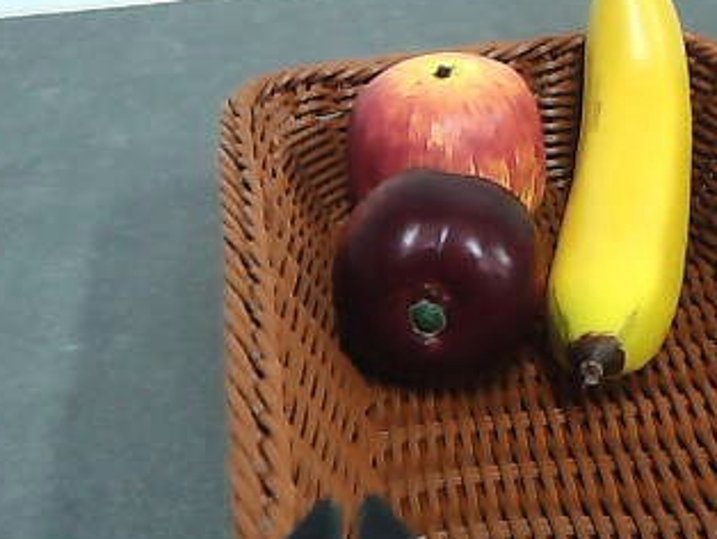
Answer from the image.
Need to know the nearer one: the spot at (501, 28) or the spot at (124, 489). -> The spot at (124, 489).
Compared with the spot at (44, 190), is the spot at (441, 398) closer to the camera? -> Yes.
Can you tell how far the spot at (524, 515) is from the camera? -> 27.1 cm.
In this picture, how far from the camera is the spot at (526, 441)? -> 29.3 cm.
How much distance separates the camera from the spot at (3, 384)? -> 34.7 cm.
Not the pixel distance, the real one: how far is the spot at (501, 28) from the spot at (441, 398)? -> 35.4 cm.
